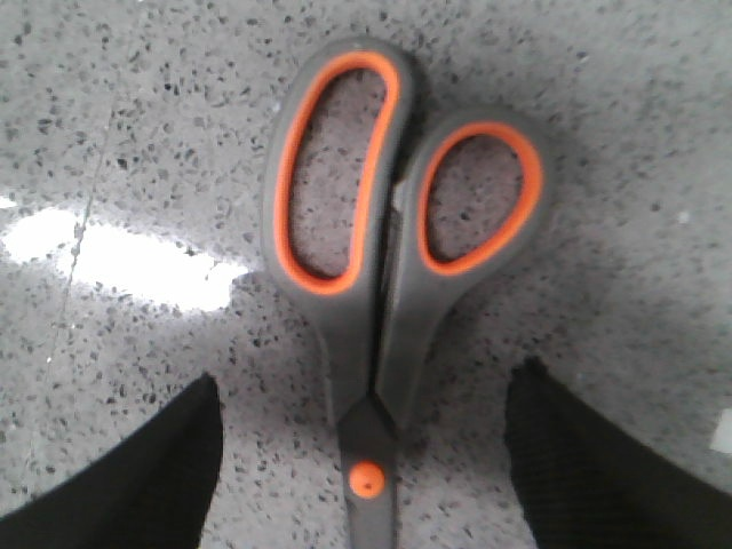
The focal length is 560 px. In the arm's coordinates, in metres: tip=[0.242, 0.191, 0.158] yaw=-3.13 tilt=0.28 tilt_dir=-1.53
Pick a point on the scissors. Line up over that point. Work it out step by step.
Scissors: at (343, 332)
Where the gripper would land: (372, 362)
Error right in the image ≈ -0.009 m
Error up in the image ≈ 0.009 m
Image right, in the arm's axes = (cos(yaw), sin(yaw)) = (cos(-3.13), sin(-3.13)) = (-1.000, -0.012)
Image up, in the arm's axes = (-sin(yaw), cos(yaw)) = (0.012, -1.000)
Move = error right · image right + error up · image up = -0.009 · (-1.000, -0.012) + 0.009 · (0.012, -1.000) = (0.009, -0.009) m
New position = tip + move = (0.242, 0.191) + (0.009, -0.009) = (0.251, 0.182) m
Distance to move = √(0.009² + (-0.009)²) = 0.013 m
Already lined up (within 0.02 m)? 0.013 < 0.02, so yes
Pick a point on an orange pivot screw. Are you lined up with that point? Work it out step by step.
Orange pivot screw: at (366, 479)
Where the gripper would land: (372, 362)
Error right in the image ≈ -0.003 m
Error up in the image ≈ -0.033 m
Image right, in the arm's axes = (cos(yaw), sin(yaw)) = (cos(-3.13), sin(-3.13)) = (-1.000, -0.012)
Image up, in the arm's axes = (-sin(yaw), cos(yaw)) = (0.012, -1.000)
Move = error right · image right + error up · image up = -0.003 · (-1.000, -0.012) + (-0.033) · (0.012, -1.000) = (0.003, 0.033) m
New position = tip + move = (0.242, 0.191) + (0.003, 0.033) = (0.245, 0.224) m
Distance to move = √(0.003² + 0.033²) = 0.033 m
Lined up (within 0.02 m)? 0.033 ≥ 0.02, so no
